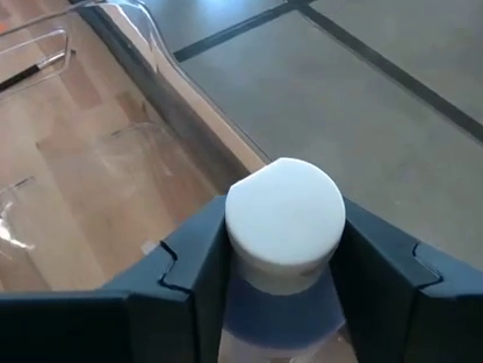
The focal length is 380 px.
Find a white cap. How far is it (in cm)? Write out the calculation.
Location: (283, 204)
Opposite edges: (269, 164), (307, 287)
Span in pixels = √((307 − 269)² + (287 − 164)²) = 129 px
True span ≈ 3.1 cm
Depth = focal length × true span ÷ span in pixels = 380 × 3.1 ÷ 129 = 9.1 cm
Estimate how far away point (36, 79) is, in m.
0.343
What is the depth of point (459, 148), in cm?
135.2
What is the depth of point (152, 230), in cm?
25.8
